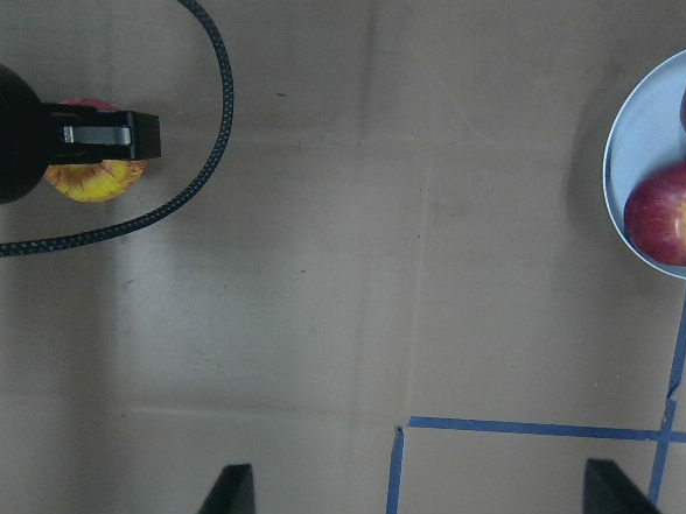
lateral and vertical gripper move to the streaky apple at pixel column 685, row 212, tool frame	right by 20.1 cm; up by 8.3 cm
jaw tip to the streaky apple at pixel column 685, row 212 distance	31.5 cm
